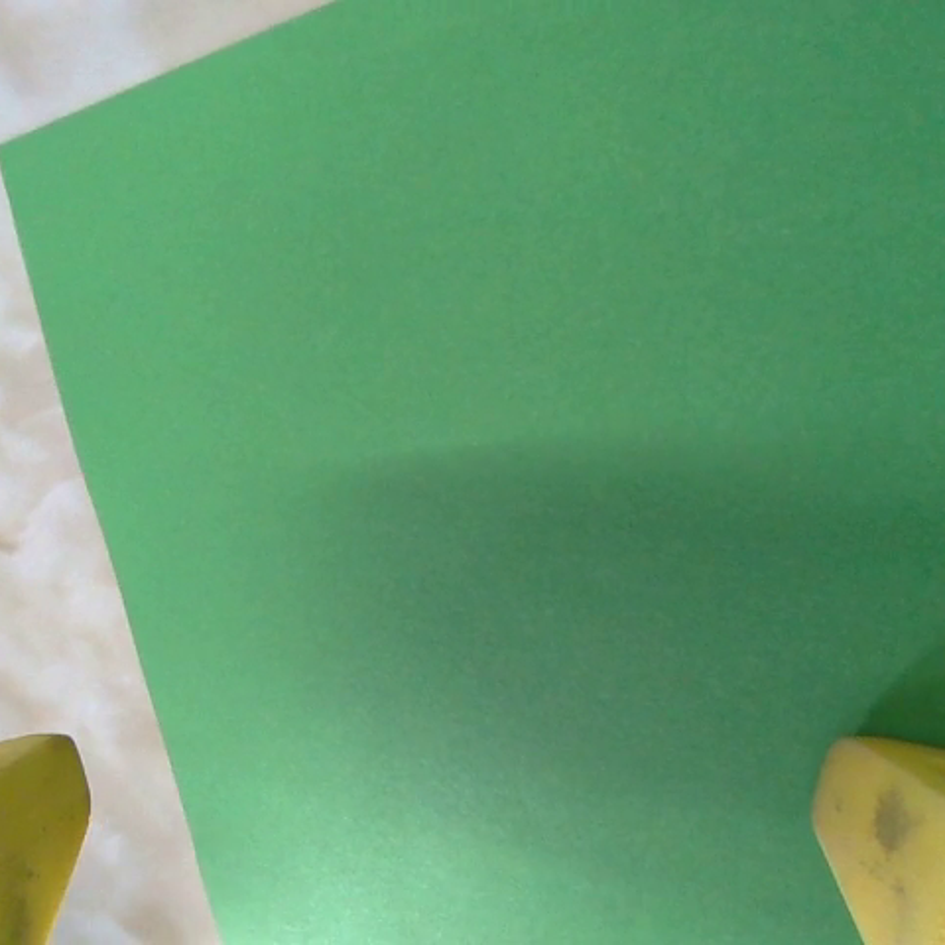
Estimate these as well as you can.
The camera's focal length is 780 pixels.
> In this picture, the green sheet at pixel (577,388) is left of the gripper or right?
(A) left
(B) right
B
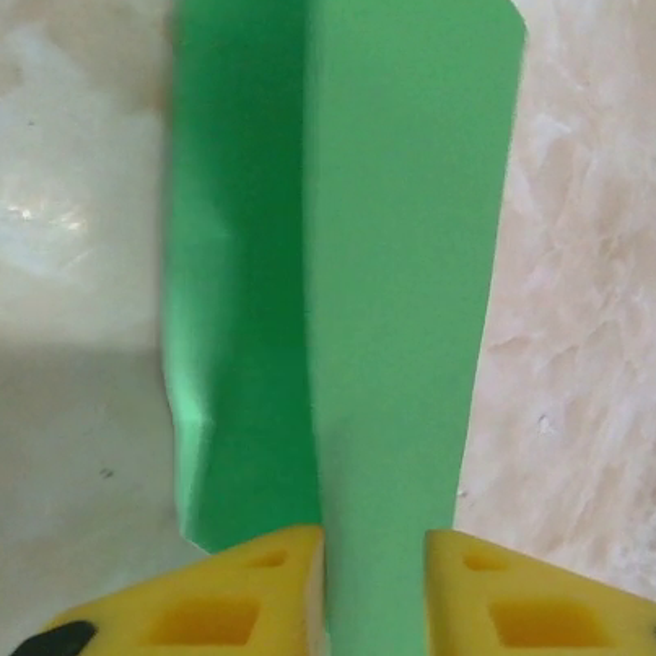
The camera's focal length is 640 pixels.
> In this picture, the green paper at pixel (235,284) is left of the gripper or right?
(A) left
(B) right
A
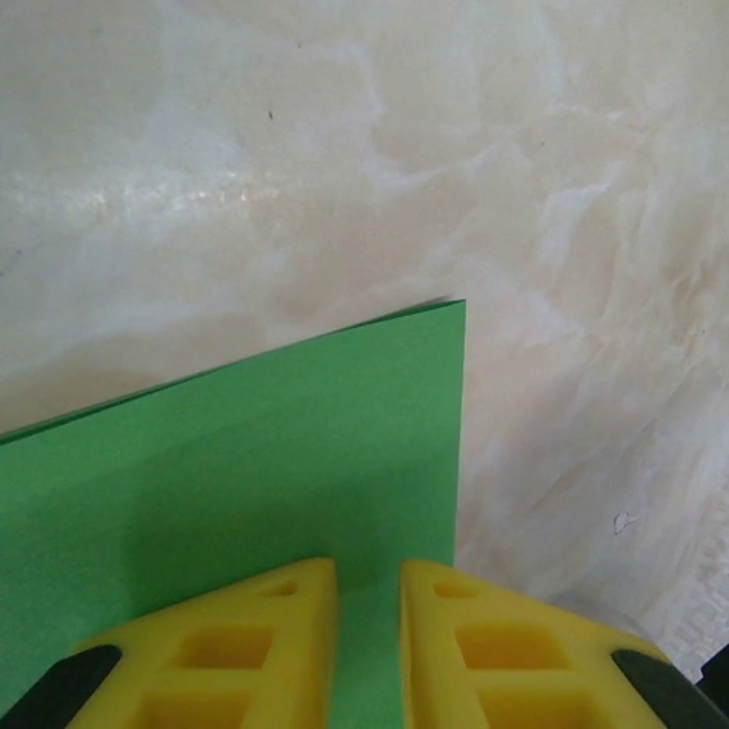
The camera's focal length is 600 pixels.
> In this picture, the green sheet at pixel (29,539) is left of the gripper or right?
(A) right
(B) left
B
